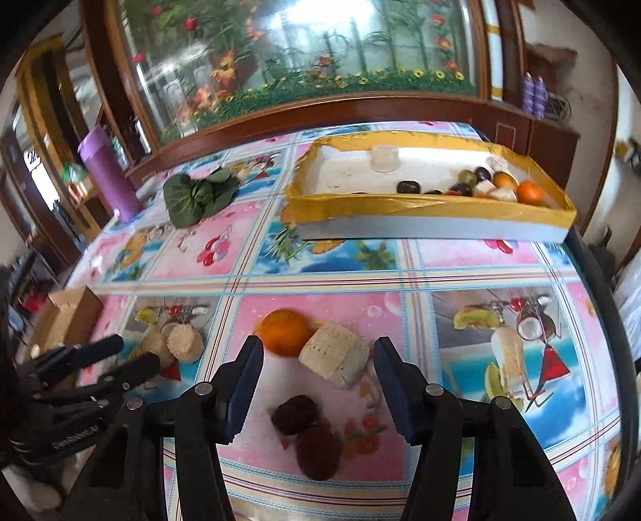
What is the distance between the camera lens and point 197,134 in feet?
3.382

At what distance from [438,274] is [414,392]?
12.3 cm

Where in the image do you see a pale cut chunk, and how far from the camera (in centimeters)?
(335, 355), 12.4 centimeters

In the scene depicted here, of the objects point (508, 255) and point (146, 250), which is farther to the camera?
point (146, 250)

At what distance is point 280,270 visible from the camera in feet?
0.686

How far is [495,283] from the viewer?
0.157 meters

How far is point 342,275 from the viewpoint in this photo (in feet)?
0.629

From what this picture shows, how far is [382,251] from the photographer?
7.92 inches

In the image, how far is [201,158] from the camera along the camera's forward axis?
0.461m

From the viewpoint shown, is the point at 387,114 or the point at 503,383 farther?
the point at 387,114

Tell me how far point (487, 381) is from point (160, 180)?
678mm

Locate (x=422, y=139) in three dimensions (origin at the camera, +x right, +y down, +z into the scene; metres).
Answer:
(0.147, -0.191, 0.282)

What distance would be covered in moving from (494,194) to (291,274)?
0.207 m

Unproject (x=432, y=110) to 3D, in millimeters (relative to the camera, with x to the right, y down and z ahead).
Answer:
(529, -762, 850)

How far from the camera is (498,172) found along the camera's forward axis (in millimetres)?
219

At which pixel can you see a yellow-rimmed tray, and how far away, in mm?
(401, 209), 174 mm

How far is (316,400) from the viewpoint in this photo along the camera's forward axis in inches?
5.27

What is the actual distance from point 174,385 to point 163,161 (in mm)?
1487

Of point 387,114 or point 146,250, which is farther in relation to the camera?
point 387,114

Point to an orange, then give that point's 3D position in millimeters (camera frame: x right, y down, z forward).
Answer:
(285,331), at (-19, 33, 144)
